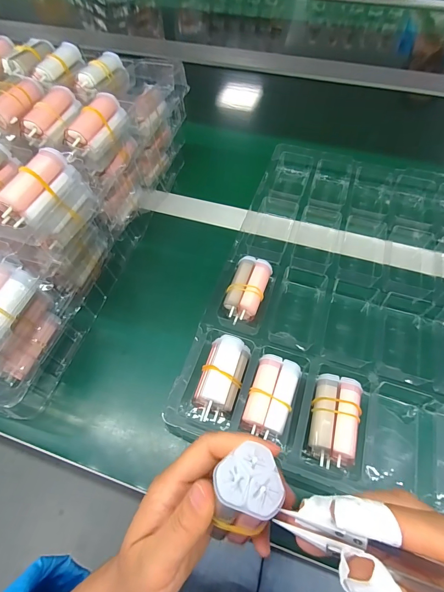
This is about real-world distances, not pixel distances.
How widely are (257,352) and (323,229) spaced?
0.198 meters

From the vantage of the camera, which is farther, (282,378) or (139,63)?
(139,63)

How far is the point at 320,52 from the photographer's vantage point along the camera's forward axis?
0.970 m

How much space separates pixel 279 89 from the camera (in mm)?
1514

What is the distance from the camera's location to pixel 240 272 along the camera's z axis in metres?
0.330

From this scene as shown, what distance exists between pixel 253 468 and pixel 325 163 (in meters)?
0.414

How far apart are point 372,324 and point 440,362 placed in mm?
68

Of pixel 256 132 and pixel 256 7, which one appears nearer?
pixel 256 7

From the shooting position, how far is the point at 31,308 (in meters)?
0.281

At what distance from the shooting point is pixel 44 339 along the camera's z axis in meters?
0.291

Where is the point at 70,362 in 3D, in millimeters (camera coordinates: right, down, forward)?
(-148, 65, 308)

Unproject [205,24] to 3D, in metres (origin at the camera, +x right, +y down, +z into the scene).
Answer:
(-0.052, -0.851, 0.989)

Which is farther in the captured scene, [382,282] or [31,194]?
[382,282]

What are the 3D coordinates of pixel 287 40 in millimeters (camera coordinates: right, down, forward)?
(205, -796, 986)

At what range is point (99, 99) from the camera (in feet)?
0.993

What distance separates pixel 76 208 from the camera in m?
0.291

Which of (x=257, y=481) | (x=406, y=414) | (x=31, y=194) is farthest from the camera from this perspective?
(x=406, y=414)

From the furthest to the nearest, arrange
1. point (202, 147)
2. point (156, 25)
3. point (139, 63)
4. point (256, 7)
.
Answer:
point (202, 147)
point (156, 25)
point (256, 7)
point (139, 63)

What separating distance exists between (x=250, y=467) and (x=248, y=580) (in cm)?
28.0

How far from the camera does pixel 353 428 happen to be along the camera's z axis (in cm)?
24.9

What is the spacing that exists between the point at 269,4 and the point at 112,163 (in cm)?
95.3

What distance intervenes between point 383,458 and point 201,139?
1.602m

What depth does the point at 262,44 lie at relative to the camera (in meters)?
0.999
